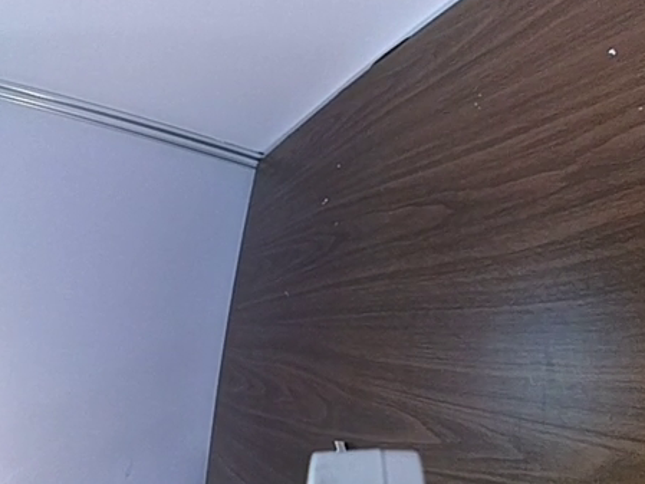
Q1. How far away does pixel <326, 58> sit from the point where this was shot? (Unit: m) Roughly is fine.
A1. 0.66 metres

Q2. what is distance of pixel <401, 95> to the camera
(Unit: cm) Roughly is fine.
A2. 52 centimetres

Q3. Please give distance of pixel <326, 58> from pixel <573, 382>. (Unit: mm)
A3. 555 millimetres

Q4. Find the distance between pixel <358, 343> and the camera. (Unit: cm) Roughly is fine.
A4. 47 centimetres

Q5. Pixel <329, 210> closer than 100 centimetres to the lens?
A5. yep

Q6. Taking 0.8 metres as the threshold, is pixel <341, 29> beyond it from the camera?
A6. nope

